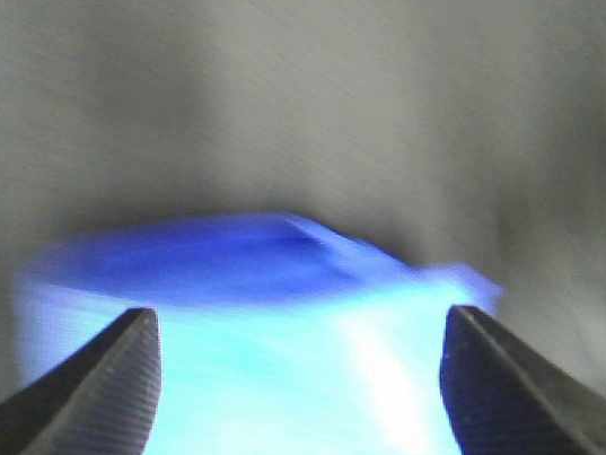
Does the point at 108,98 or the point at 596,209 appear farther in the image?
the point at 596,209

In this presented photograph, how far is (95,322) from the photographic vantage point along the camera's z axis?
0.769ft

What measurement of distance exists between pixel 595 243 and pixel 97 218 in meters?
0.30

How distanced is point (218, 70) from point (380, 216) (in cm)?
11.0

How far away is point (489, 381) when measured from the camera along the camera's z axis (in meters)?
0.10

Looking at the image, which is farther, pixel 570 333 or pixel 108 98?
pixel 570 333

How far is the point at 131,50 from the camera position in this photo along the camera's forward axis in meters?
0.23

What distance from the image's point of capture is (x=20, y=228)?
222mm

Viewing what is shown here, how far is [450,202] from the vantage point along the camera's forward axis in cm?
31.0

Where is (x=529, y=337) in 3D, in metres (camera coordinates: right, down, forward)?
(0.136, 0.065, 0.340)

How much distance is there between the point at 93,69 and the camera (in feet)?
0.75

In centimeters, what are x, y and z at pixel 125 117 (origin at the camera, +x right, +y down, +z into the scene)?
(-7.6, -4.7, 23.6)

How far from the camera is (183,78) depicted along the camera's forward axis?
0.24 metres

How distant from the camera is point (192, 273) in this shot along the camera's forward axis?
0.784ft

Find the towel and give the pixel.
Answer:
(268, 349)

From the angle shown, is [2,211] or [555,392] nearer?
[555,392]

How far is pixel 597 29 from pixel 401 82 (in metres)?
0.16

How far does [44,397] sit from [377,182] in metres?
0.22
